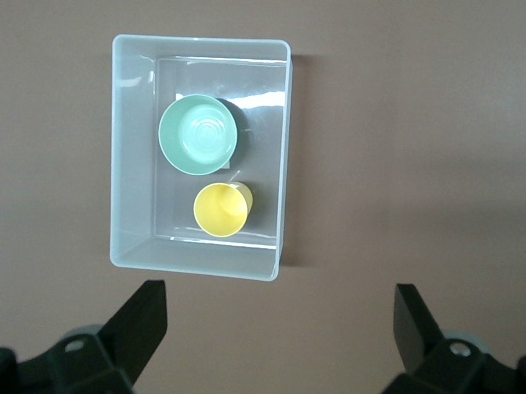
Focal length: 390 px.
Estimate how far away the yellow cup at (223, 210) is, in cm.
56.7
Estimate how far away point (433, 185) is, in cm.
59.5
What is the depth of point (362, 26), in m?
0.585
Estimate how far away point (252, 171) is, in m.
0.622
